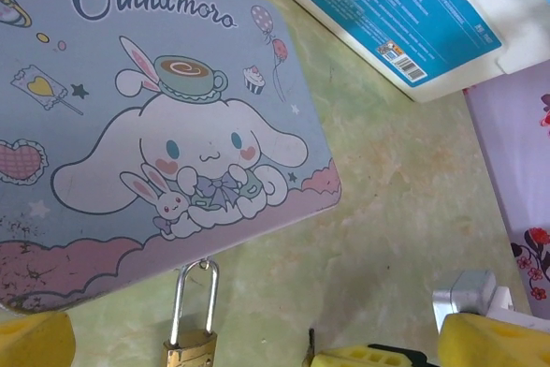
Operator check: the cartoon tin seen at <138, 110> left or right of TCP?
left

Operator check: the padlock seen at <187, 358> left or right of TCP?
left

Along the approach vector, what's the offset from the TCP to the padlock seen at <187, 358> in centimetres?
5.4

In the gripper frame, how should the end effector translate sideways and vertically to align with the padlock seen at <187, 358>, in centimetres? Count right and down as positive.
-3.5, 9.4

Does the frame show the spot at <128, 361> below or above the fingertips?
below

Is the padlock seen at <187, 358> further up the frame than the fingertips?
no

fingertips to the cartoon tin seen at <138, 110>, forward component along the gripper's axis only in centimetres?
7.5

